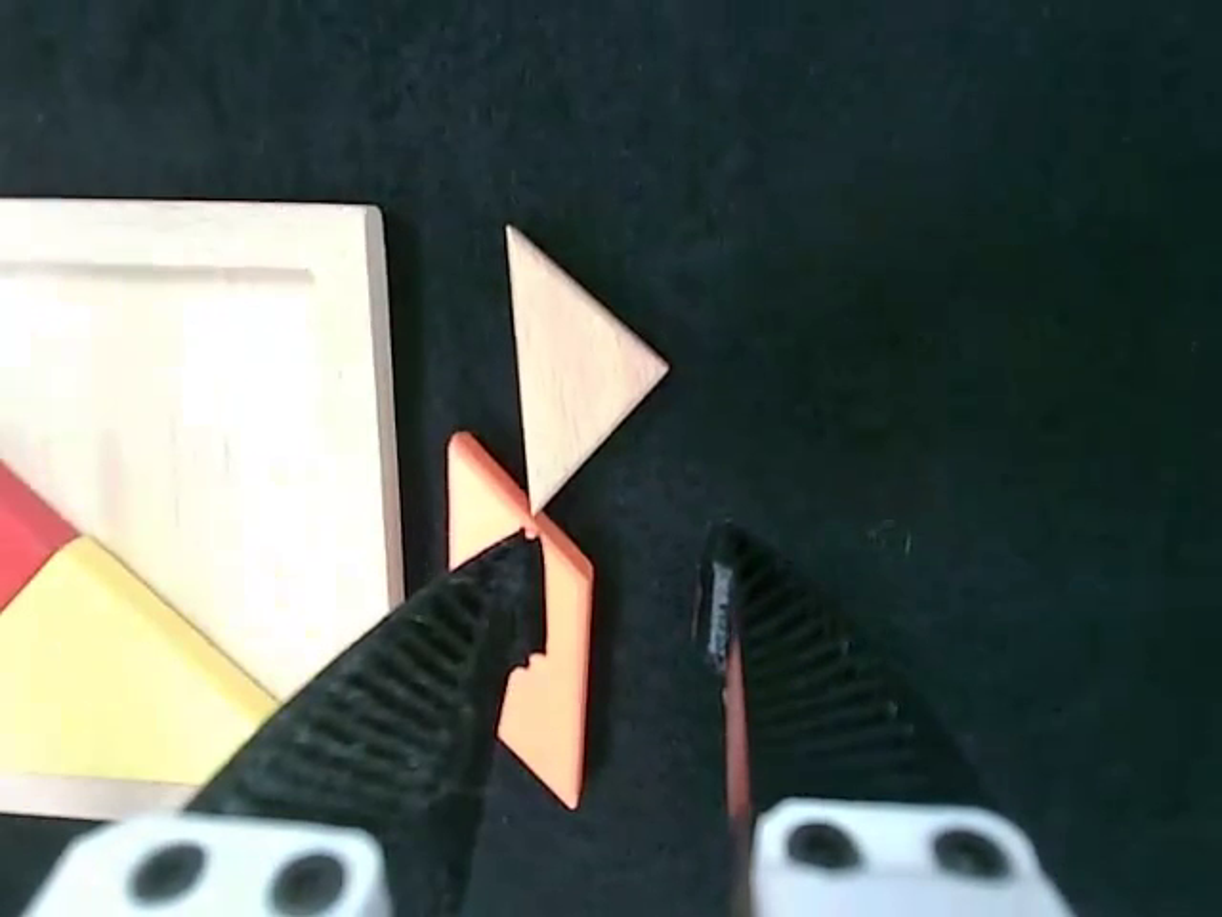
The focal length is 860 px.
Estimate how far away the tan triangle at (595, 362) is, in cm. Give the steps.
True size: about 2.4 cm
Edges: (517, 370), (660, 357)
Size in pixels = sqrt((660 - 517)^2 + (370 - 357)^2) = 144 px
Depth = focal length * true size / size in pixels = 860 * 2.4 / 144 = 14.3 cm
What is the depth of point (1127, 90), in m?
0.133
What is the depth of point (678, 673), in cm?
16.4
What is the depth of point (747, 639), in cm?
10.4
